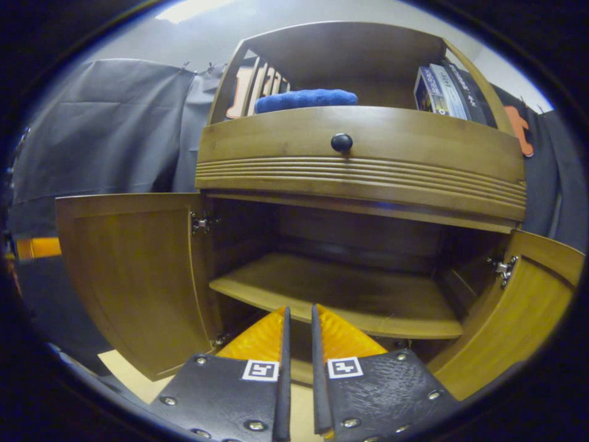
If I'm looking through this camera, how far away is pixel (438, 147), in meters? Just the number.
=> 0.159
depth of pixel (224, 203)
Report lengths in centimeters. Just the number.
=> 36.6
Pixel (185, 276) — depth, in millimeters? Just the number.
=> 310
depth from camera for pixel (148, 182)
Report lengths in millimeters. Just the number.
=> 470
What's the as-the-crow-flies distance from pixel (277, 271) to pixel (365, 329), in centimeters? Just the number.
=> 24.9
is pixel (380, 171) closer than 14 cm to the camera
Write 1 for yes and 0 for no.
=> 0
